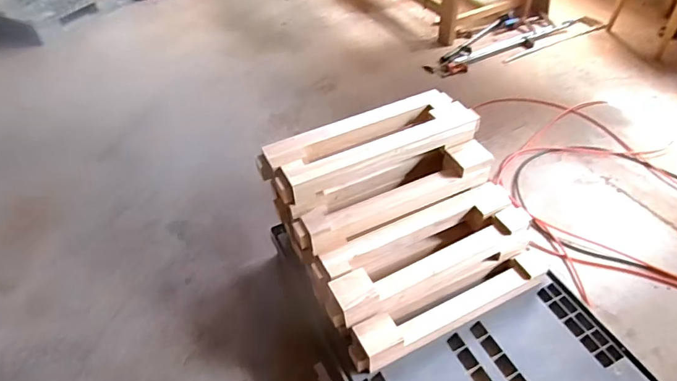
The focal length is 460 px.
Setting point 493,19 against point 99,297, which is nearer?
point 99,297

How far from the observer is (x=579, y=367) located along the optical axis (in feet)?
4.084

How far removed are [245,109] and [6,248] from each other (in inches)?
49.56

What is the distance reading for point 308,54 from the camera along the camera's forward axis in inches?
112.54

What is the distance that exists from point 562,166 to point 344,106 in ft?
3.686

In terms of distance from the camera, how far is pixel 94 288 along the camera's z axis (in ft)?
5.725

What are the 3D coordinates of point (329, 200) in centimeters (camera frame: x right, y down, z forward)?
(-2.5, 3.5, 144.7)

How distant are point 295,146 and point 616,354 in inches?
44.81

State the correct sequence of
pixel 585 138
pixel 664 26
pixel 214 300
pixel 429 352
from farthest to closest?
pixel 664 26
pixel 585 138
pixel 214 300
pixel 429 352

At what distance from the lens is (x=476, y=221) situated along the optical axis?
1.515m

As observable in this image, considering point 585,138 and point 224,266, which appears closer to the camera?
point 224,266

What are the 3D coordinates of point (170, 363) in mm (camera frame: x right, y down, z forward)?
(-561, 583, 1519)

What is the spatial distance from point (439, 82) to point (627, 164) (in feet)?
3.282

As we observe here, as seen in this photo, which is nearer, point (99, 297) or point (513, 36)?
point (99, 297)

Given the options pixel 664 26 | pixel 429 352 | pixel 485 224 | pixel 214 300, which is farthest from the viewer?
pixel 664 26

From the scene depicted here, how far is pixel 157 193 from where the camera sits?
207.3 centimetres

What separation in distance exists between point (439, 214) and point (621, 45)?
1721 mm

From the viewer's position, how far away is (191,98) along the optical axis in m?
2.669

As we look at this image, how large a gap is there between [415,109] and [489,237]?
485mm

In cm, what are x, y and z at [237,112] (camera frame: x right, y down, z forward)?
(-53.9, -41.0, 251.4)

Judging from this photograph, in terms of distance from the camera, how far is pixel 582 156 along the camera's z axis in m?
1.981

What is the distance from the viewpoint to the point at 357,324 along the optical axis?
1282mm

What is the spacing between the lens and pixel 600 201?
183.5 centimetres
